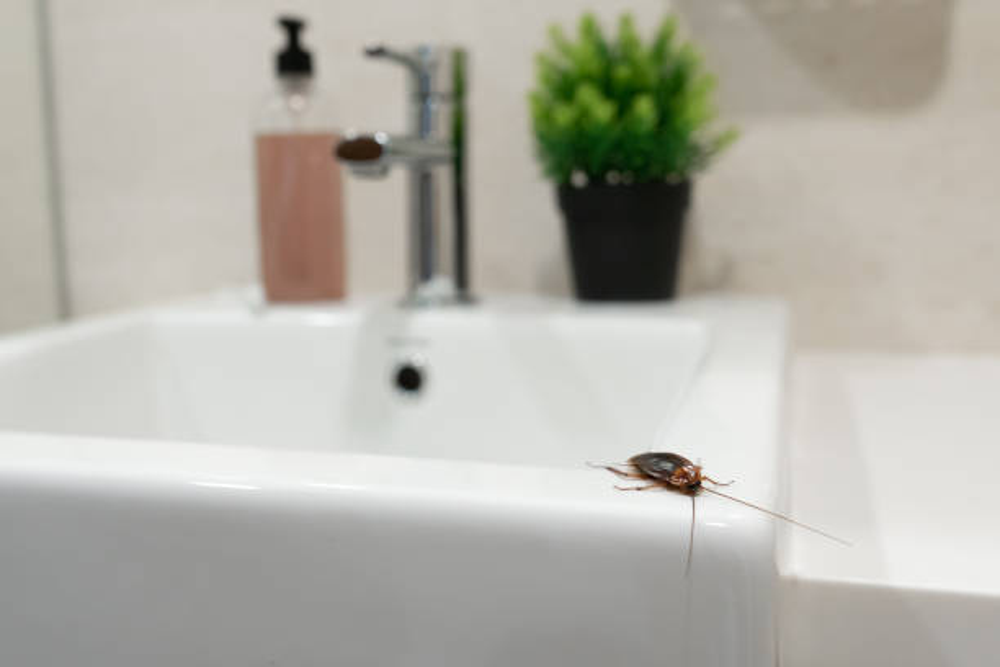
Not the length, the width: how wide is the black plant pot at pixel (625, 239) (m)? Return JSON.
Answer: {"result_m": 0.092}
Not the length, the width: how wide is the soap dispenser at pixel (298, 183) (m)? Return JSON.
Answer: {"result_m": 0.055}
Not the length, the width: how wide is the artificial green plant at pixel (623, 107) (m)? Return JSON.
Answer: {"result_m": 0.132}
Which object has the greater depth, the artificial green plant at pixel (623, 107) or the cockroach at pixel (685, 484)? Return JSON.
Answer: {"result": "artificial green plant"}
